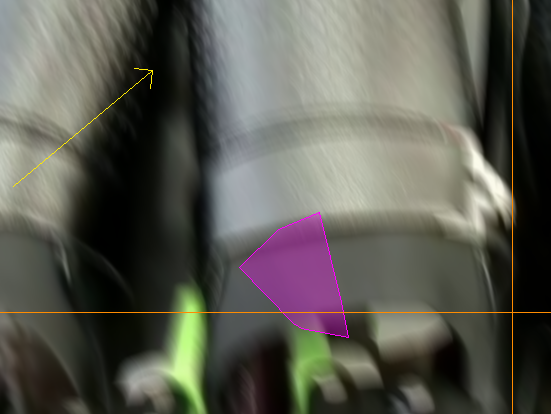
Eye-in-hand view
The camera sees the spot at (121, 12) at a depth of 13.9 cm.
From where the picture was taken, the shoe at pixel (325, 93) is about 10.7 cm away.
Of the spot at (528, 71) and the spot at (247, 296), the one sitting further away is the spot at (528, 71).
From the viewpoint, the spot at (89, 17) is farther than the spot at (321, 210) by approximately 3.1 cm.
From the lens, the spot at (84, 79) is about 13.2 cm away.
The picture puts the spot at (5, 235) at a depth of 11.3 cm.
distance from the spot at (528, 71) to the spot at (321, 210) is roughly 11.2 cm
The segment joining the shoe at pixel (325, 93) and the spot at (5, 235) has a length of 7.9 cm.
